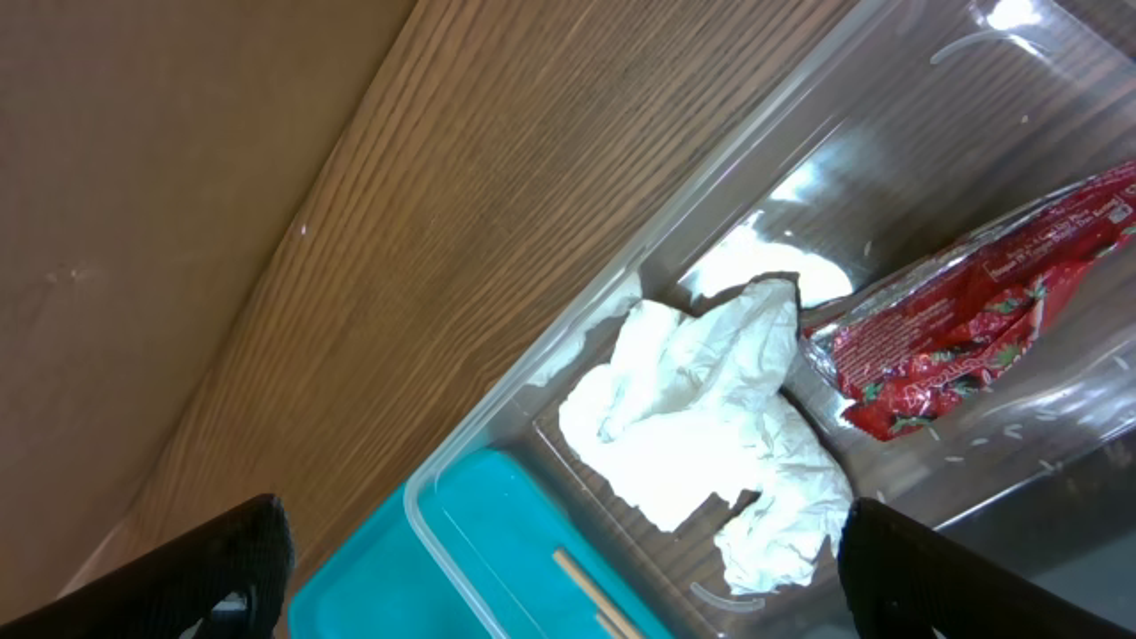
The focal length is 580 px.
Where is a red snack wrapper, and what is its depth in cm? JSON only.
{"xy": [941, 327], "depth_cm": 21.2}
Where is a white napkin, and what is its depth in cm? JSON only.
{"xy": [680, 425], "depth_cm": 26.0}
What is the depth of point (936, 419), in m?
0.244
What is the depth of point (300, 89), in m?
0.300
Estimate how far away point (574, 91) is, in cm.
28.0
